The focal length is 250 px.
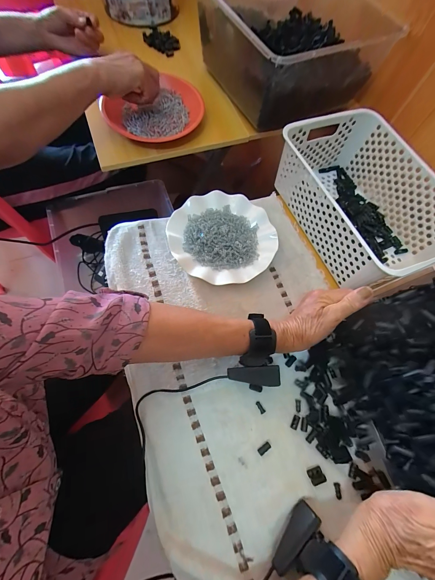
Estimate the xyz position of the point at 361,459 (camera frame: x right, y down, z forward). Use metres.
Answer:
(0.196, 0.230, 0.341)

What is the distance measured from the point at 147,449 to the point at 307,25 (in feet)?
2.968

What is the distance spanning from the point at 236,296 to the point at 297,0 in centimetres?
75.3

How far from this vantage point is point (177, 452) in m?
0.328

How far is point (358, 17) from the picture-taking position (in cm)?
52.4

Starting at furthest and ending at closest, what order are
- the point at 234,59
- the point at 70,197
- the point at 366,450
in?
1. the point at 70,197
2. the point at 234,59
3. the point at 366,450

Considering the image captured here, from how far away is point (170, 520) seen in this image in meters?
0.297

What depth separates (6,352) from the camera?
19.2 centimetres

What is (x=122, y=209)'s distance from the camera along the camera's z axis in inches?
28.23

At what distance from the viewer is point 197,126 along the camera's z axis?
48.5 centimetres

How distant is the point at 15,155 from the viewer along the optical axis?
0.335 m

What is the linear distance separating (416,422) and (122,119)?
65.5 cm

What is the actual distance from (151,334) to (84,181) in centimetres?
56.0

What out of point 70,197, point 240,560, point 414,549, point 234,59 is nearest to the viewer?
point 414,549

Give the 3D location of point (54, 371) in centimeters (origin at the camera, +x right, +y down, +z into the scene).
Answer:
(-15.0, 7.4, 23.0)

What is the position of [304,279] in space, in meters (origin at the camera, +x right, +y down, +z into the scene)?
(0.153, -0.018, 0.443)

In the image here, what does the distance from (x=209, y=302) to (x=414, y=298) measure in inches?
10.65

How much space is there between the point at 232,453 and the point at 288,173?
0.473m

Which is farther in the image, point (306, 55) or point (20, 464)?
point (306, 55)

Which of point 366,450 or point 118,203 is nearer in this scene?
point 366,450

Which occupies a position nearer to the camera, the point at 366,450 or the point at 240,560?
the point at 240,560

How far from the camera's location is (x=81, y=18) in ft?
1.701

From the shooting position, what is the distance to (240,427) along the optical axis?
1.130ft
